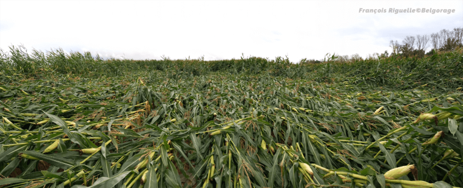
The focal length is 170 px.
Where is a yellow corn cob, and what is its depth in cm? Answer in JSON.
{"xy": [399, 172], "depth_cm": 119.0}
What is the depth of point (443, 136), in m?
1.347
